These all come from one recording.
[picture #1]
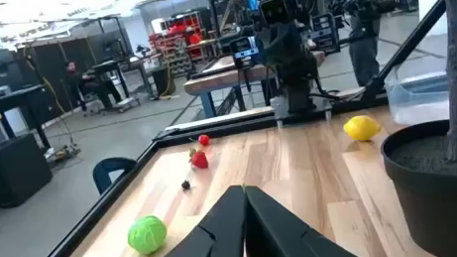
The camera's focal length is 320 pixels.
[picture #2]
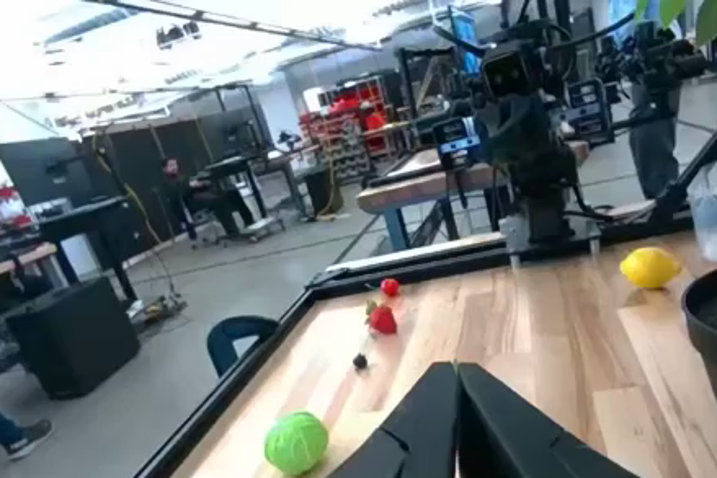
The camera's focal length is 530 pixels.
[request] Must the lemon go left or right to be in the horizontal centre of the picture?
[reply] left
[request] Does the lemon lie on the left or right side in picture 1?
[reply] right
